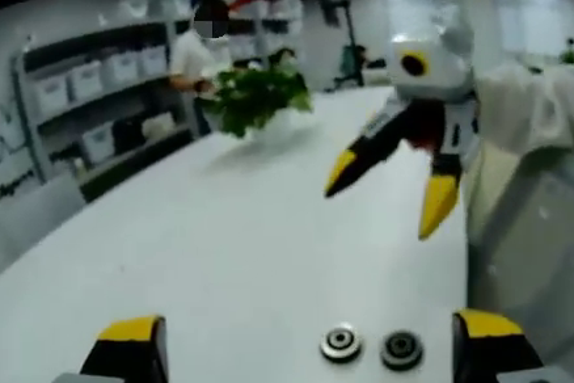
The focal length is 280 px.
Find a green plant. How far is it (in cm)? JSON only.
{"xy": [249, 96], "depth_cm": 81.9}
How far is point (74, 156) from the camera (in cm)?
188.0
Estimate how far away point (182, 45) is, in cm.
150.9
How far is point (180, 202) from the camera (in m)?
0.69
